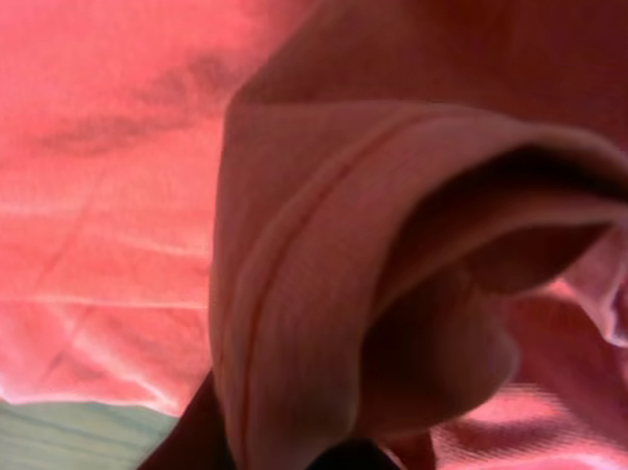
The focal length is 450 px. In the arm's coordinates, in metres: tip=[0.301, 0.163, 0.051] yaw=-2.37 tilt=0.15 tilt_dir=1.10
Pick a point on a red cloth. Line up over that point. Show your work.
Red cloth: pixel (30, 90)
Spot straight below the gripper: (290, 248)
Error right in the picture ≈ -0.077 m
Error up in the picture ≈ 0.048 m
Picture right, in the arm's axes = (cos(yaw), sin(yaw)) = (cos(-2.37), sin(-2.37)) = (-0.717, -0.697)
Picture up, in the arm's axes = (-sin(yaw), cos(yaw)) = (0.697, -0.717)
Move = error right · picture right + error up · picture up = -0.077 · (-0.717, -0.697) + 0.048 · (0.697, -0.717) = (0.089, 0.019) m
New position = tip + move = (0.301, 0.163) + (0.089, 0.019) = (0.390, 0.182) m
Length of the move = √(0.089² + 0.019²) = 0.091 m
Lined up before moving (within 0.02 m)? 0.091 ≥ 0.02, so no
